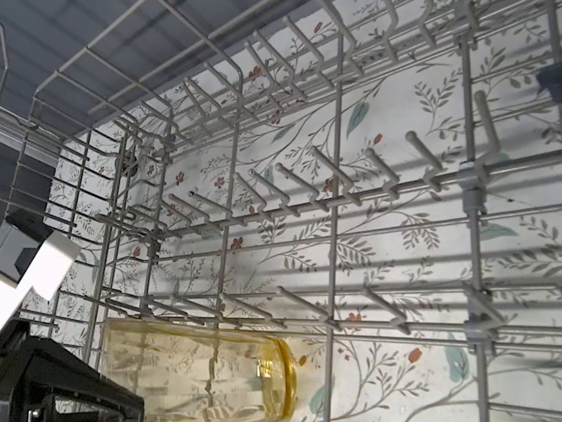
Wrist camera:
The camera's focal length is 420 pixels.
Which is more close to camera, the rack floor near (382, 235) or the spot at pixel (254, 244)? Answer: the rack floor near (382, 235)
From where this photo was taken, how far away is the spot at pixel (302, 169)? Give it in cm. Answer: 41.2 centimetres
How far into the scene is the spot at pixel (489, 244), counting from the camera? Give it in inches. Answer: 12.0 inches
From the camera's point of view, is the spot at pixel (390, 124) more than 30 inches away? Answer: no
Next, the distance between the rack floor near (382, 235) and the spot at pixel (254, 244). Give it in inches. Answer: 4.8 inches
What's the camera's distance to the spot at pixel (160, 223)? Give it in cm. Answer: 49.0 centimetres
